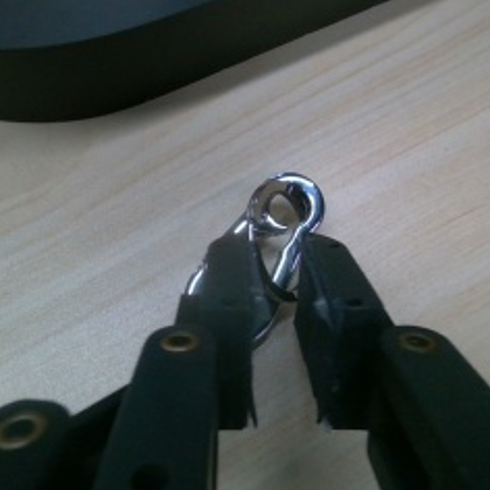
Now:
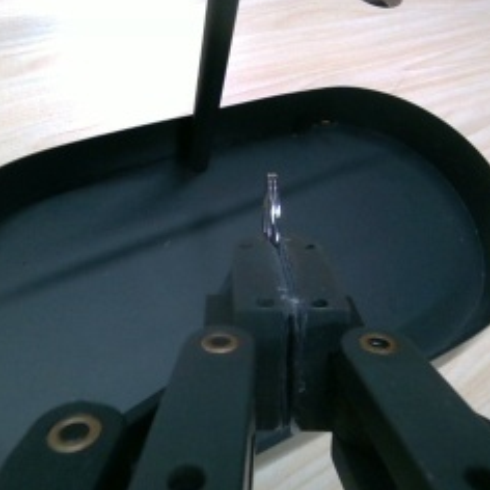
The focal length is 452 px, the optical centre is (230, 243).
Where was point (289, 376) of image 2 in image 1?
on the gripper
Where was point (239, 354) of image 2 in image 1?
on the gripper
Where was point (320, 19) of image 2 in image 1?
out of view
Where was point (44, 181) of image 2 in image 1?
out of view
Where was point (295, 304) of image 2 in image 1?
on the gripper
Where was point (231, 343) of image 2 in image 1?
on the gripper
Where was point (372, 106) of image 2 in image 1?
out of view
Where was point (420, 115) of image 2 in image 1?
out of view
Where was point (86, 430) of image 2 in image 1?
on the gripper
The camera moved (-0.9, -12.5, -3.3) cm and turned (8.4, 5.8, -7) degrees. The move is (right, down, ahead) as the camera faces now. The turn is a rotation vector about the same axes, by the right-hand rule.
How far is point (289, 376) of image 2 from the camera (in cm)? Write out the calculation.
In image 1: it moves with the camera, so can't triangulate
Depth by eye ≈ 8.4 cm
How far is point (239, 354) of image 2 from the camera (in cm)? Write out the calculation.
In image 1: it moves with the camera, so can't triangulate
Depth by eye ≈ 7.1 cm
